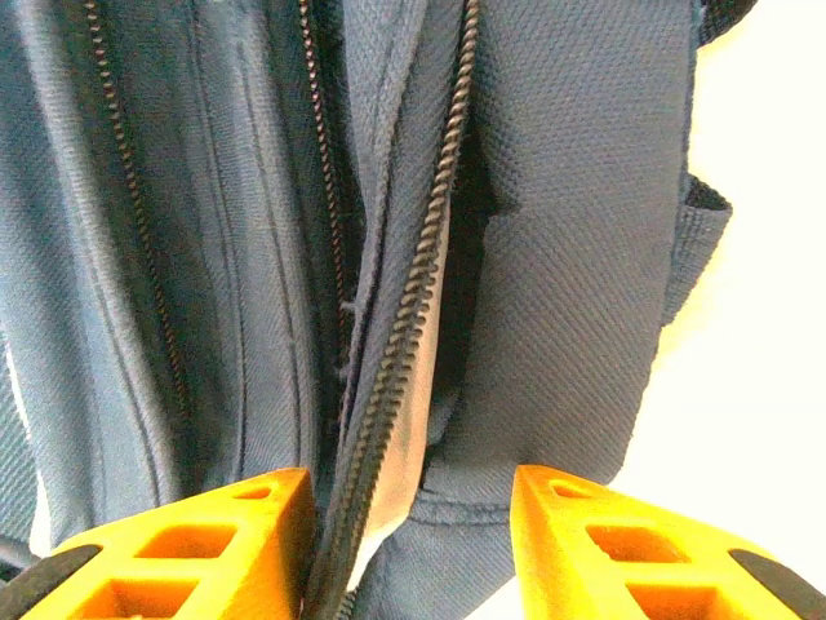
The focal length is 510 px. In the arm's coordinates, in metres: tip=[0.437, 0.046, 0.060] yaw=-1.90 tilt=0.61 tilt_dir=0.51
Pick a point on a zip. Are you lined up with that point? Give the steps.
Zip: pixel (413, 297)
Spot straight below the gripper: (413, 490)
Error right in the image ~ 0.007 m
Error up in the image ~ 0.036 m
Image right, in the arm's axes = (cos(yaw), sin(yaw)) = (cos(-1.90), sin(-1.90)) = (-0.323, -0.946)
Image up, in the arm's axes = (-sin(yaw), cos(yaw)) = (0.946, -0.323)
Move = error right * image right + error up * image up = 0.007 * (-0.323, -0.946) + 0.036 * (0.946, -0.323) = (0.032, -0.018) m
New position = tip + move = (0.437, 0.046) + (0.032, -0.018) = (0.469, 0.028) m
Distance to move = sqrt(0.032**2 + (-0.018)**2) = 0.037 m
Lined up (within 0.02 m)? 0.037 >= 0.02, so no
